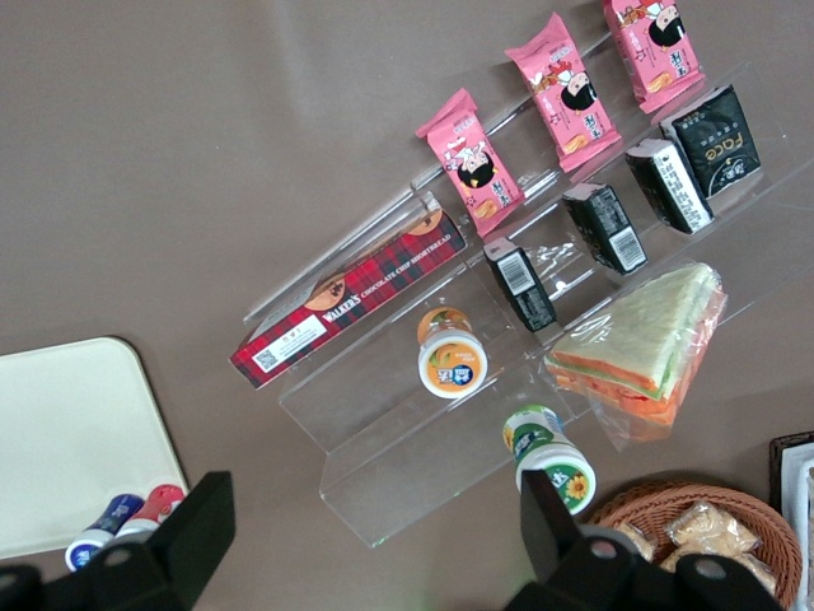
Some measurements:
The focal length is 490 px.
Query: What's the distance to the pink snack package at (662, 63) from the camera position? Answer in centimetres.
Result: 42.2cm.
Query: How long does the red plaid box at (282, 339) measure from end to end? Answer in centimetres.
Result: 23.6cm.
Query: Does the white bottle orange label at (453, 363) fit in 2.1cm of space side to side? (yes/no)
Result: No.
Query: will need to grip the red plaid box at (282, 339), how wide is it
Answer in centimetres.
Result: 4.5cm.
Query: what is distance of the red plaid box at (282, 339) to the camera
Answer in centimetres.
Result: 44.7cm.
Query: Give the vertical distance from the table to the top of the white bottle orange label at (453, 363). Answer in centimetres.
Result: 17.3cm.
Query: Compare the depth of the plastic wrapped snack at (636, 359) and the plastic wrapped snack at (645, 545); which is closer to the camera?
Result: The plastic wrapped snack at (636, 359).
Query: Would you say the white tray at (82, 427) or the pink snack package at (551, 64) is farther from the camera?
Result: The white tray.
